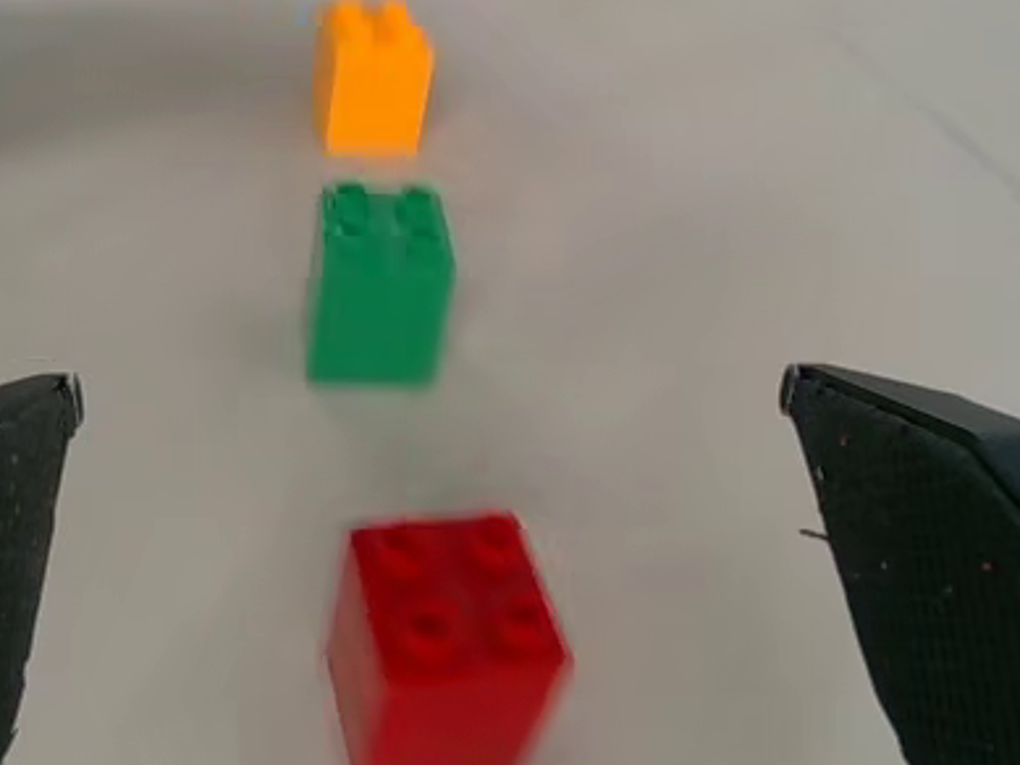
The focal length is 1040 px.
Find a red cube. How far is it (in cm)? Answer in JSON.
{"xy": [447, 653], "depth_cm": 15.7}
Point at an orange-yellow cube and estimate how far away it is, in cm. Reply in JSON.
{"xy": [373, 74], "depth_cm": 31.8}
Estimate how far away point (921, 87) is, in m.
0.450
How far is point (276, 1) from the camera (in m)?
0.415
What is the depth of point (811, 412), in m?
0.101
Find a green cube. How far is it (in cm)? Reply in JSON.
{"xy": [378, 284], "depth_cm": 23.4}
